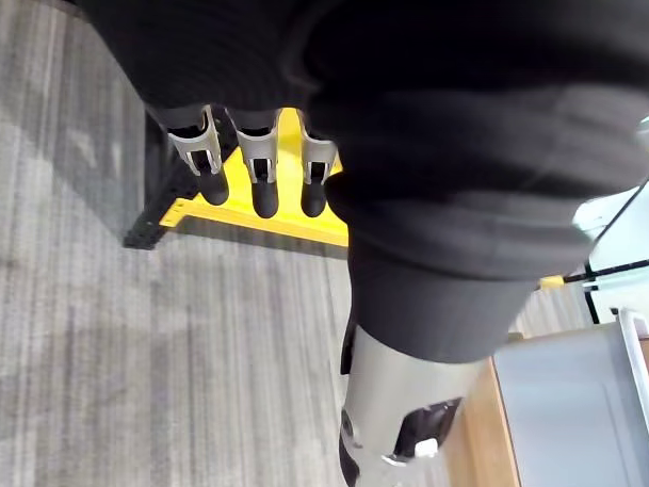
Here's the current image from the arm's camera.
Q: Distance of the point at <142, 200> from the lens?
A: 60.5 centimeters.
Q: Distance of the point at <162, 97> from the lens?
A: 9.1 centimeters.
Q: Distance of the point at <206, 167> from the lens?
A: 15.5 centimeters.
Q: Distance of the point at <177, 458> from the lens?
A: 51.8 centimeters.
Q: Distance of the point at <308, 274> from the lens?
A: 82.3 centimeters.
Q: Distance of the point at <594, 468> from the lens?
A: 69.7 centimeters.
Q: Give me the range from the camera to the point at <19, 169>.
A: 50.2 centimeters.
Q: In three-dimensional space, how far apart are the point at <308, 274> and the point at <206, 167>?
A: 67.8 centimeters.
